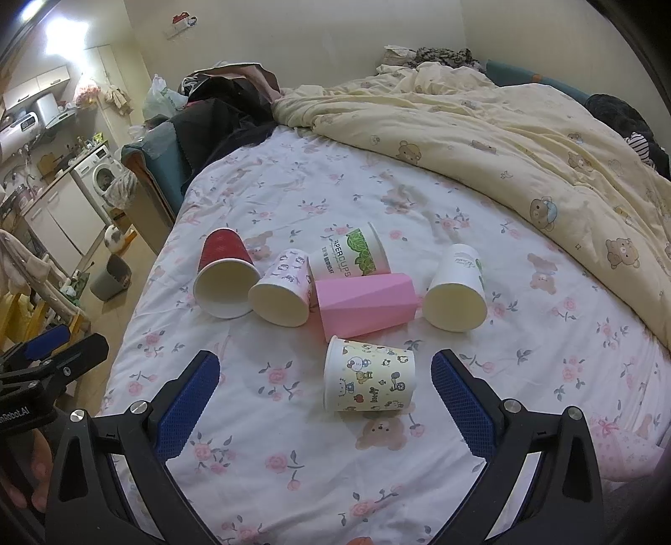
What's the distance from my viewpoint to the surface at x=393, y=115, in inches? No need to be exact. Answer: 19 in
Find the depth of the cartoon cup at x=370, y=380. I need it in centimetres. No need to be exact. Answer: 18 cm
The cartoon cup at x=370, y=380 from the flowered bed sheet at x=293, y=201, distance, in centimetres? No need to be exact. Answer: 37 cm
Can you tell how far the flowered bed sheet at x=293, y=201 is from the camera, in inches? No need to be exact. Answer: 18 in
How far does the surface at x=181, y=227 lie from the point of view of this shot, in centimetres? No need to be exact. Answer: 46 cm
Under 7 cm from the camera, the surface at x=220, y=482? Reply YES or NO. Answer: NO
